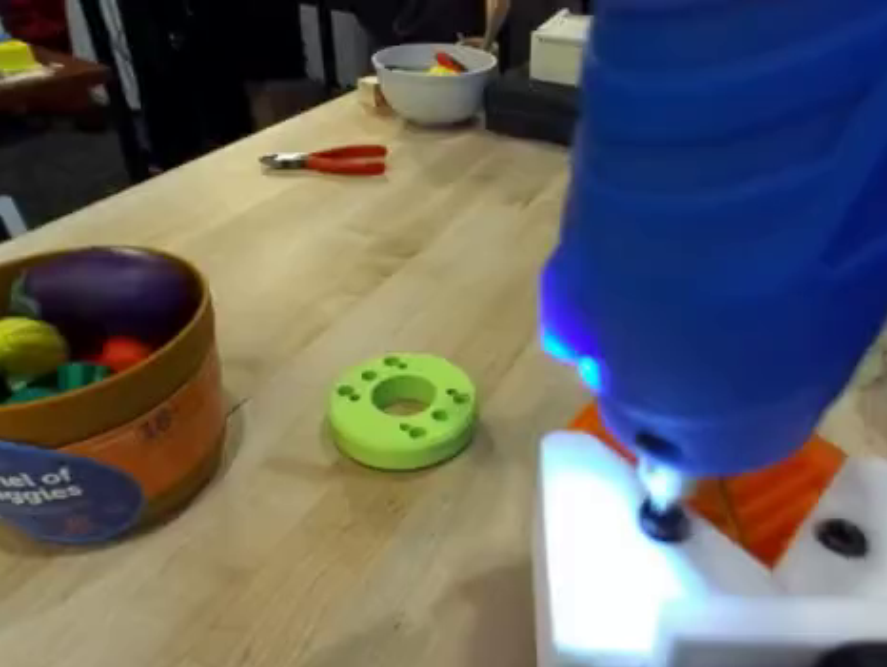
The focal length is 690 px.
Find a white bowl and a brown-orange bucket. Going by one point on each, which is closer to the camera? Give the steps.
White bowl: pixel (434, 80), depth ≈ 79.4 cm
Brown-orange bucket: pixel (37, 458), depth ≈ 29.0 cm
Depths: 29.0 < 79.4
Closer to the camera: brown-orange bucket
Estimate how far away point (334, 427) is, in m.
0.390
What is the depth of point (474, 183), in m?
0.723
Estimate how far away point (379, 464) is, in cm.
38.1
